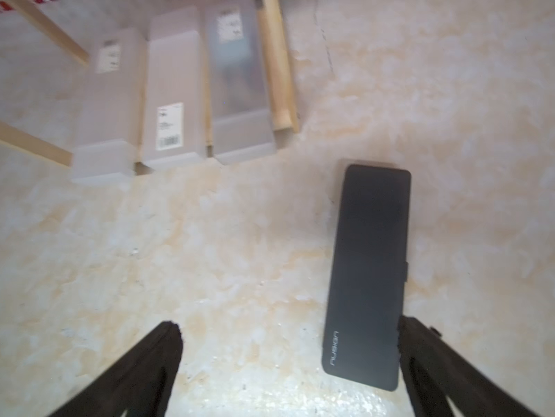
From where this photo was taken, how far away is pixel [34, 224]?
About 350 millimetres.
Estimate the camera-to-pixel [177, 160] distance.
It's 285 millimetres away.
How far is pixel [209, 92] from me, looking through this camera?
Roughly 301 millimetres from the viewpoint.
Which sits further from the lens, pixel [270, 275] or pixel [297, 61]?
It would be pixel [297, 61].
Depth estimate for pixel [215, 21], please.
I'd estimate 316 millimetres.
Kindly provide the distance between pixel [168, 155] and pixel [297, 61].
About 222 millimetres apart.
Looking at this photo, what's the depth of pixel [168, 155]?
Pixel [168, 155] sits about 279 millimetres away.
